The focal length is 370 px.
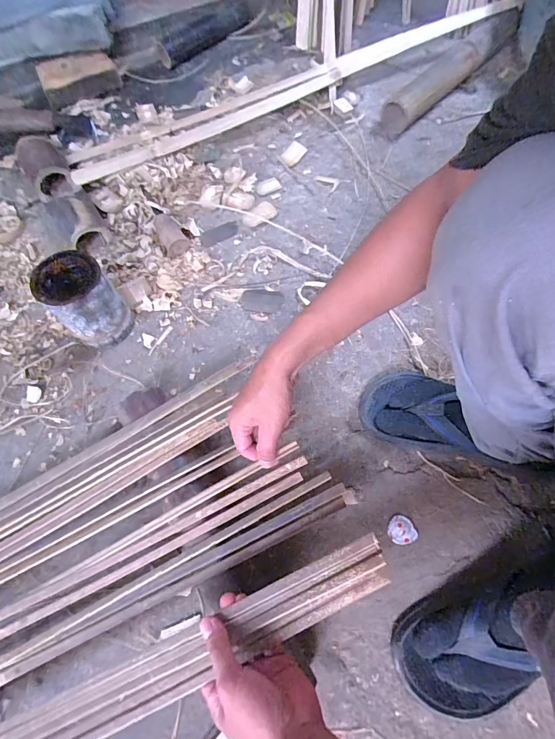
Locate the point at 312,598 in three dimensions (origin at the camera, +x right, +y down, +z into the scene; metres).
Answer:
(0.034, 0.225, 0.366)

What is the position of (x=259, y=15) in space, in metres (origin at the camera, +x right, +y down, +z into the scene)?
(-0.049, -0.940, 0.986)

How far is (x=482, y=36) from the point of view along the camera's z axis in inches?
34.54

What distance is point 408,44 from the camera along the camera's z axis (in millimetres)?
882

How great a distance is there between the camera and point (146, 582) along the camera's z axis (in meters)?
0.451

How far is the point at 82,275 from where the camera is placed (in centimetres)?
54.4

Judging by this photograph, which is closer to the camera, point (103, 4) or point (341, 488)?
point (341, 488)

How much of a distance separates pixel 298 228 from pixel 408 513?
1.786 feet

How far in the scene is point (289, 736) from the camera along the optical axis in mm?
295

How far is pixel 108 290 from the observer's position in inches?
22.03

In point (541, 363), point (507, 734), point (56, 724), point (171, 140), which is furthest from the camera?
point (171, 140)

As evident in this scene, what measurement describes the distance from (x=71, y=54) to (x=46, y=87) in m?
0.103

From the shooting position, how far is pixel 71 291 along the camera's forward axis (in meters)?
0.534

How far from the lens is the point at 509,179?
192mm

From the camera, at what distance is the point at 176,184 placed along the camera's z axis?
753 millimetres

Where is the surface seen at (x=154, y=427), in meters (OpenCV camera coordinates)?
(-0.168, 0.080, 0.509)

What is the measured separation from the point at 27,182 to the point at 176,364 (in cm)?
53.4

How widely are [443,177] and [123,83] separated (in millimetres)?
921

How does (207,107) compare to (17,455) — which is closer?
(17,455)

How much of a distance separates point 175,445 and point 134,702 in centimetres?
26.3

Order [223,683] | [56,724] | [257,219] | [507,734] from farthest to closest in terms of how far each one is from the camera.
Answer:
[257,219], [507,734], [56,724], [223,683]

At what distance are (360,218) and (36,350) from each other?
648 millimetres

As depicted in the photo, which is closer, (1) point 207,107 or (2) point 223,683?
(2) point 223,683
